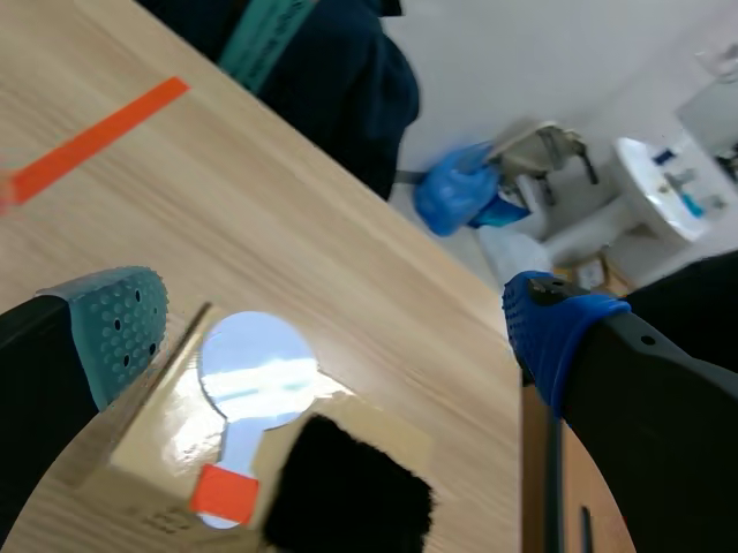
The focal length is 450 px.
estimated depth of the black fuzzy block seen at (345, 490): 24 cm
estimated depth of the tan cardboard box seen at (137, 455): 20 cm
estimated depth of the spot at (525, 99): 182 cm
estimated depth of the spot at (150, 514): 24 cm
